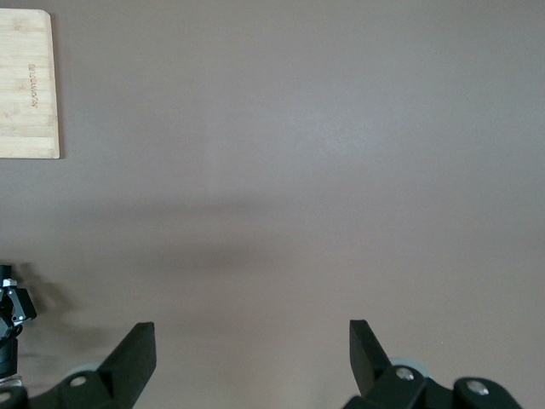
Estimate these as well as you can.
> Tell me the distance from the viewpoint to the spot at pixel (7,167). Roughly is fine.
~58 centimetres
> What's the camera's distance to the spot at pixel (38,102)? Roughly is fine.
~55 centimetres
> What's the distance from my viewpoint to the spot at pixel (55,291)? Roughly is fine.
~61 centimetres
